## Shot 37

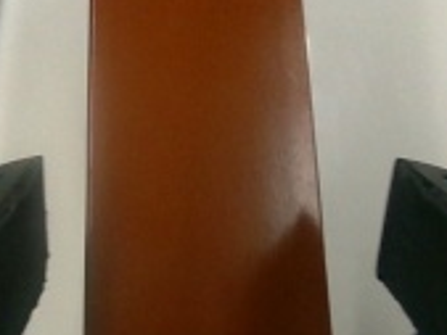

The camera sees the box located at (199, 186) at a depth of 116 mm.
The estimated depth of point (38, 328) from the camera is 153 mm.
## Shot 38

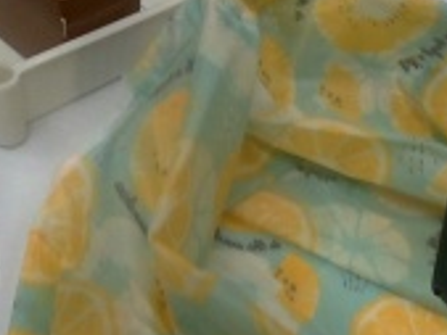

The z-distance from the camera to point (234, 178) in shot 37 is 118 mm.
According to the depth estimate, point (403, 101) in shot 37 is 198 mm from the camera.
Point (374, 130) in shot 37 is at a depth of 193 mm.
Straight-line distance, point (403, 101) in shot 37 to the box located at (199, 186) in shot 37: 108 mm.
